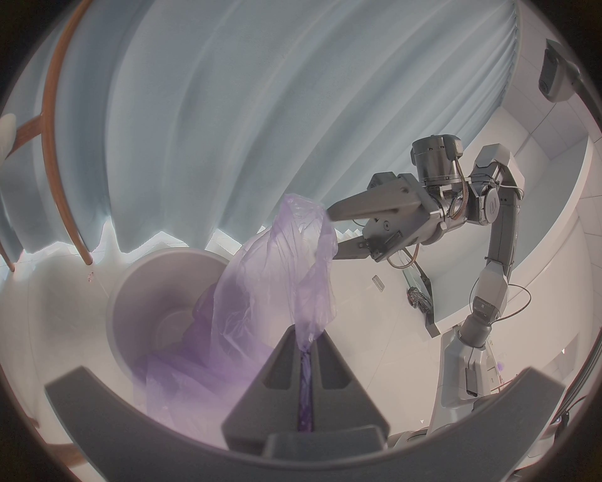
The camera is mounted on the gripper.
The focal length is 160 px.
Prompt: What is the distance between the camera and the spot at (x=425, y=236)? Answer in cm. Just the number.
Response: 15.9

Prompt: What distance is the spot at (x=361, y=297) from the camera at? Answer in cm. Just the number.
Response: 85.3

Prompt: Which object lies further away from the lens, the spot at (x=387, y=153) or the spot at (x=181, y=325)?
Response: spot at (x=387, y=153)

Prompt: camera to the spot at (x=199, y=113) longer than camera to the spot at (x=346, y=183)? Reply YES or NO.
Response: NO.

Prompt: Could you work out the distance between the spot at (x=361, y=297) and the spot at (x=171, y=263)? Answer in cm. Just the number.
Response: 88.2

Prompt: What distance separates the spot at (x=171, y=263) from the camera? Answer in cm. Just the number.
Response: 22.8

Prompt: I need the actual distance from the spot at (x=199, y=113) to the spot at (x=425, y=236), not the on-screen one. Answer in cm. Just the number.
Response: 42.1

